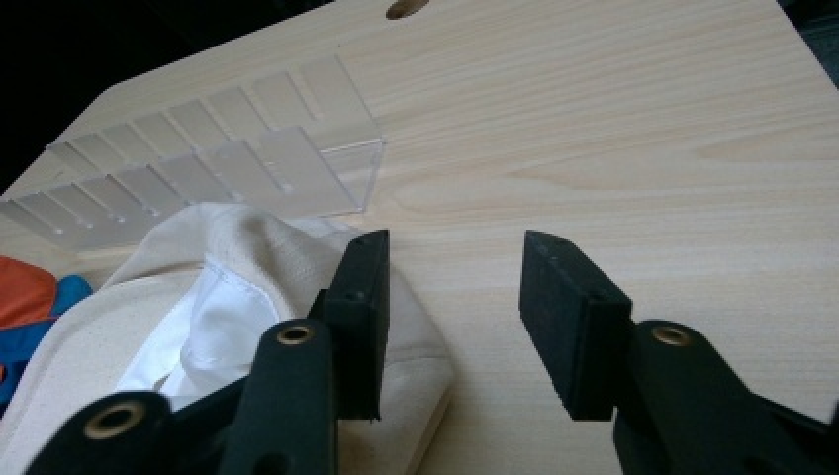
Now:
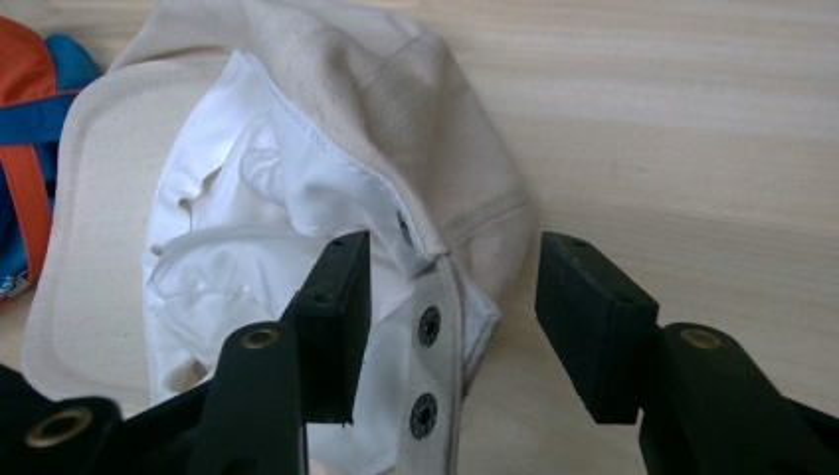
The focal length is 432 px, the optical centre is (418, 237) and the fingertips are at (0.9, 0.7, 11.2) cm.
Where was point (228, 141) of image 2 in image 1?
[185, 342]
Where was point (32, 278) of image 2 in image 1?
out of view
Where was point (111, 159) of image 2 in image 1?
[73, 373]
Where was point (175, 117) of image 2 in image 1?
[144, 327]
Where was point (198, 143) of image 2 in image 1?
[158, 347]
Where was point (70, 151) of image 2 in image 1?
[36, 368]
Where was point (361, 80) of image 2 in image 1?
[274, 241]
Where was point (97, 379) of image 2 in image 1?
out of view
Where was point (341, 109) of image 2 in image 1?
[250, 256]
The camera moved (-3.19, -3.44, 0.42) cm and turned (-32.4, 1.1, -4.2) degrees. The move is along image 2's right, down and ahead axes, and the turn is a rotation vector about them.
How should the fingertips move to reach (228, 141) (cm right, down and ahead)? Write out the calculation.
Same point in image 1: (185, 342)
Lens distortion: small
With the camera's turn undone = (185, 342) rotated by (32.4, -1.1, 4.2) degrees = (167, 71)
Shift in y = 71 − 141 = -70 px
Pixels from centre = 71 − 237 = -166 px
Depth = (focal length × move down − pixels from centre × move ahead) / shift = (432 × (-3.44) − (-166) × 0.42) / (-70) = (-1486.08 − (-69.72)) / (-70) = -1416.36 / (-70) = 20.2 cm
Right of the camera = (x − centre x) × depth / focal length = (228 − 418) × 20.2 / 432 = -8.9 cm
Down from the camera = (y − centre y) × depth / focal length = (141 − 237) × 20.2 / 432 = -4.5 cm
From the fingertips = (right, down, depth) − fingertips = (-8.9, -4.5, 20.2) − (0.9, 0.7, 11.2) = (-9.8, -5.2, 9.0) cm
Between the fingers? no
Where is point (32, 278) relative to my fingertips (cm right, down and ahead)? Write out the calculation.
Same point in image 1: out of view, so can't triangulate
Depth ≈ 24.3 cm
Right of the camera ≈ -22.0 cm
Down from the camera ≈ 2.3 cm
From the fingertips = (right, down, depth) − fingertips = (-22.0, 2.3, 24.3) − (0.9, 0.7, 11.2) = (-22.9, 1.6, 13.1) cm
Between the fingers? no
